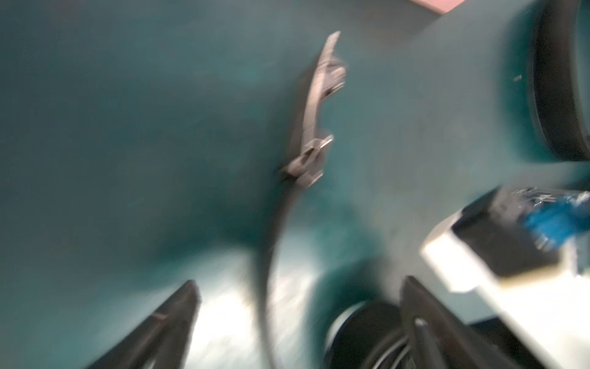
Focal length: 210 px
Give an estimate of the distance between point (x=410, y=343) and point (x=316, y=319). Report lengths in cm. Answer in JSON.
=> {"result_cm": 7.8}
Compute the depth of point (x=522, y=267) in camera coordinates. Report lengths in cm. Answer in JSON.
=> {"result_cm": 9.7}
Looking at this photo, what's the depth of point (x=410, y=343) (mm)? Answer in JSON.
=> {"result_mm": 88}
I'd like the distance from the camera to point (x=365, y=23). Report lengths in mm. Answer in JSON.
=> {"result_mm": 168}
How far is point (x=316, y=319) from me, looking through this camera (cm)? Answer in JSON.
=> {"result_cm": 15.2}
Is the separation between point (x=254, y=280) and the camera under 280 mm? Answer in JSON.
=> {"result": true}
